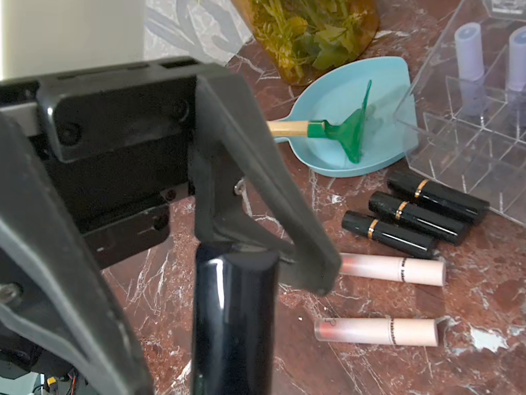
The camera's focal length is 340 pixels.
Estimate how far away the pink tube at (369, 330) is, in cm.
25.6
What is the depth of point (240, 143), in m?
0.115
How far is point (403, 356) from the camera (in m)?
0.269
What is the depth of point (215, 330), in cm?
7.6
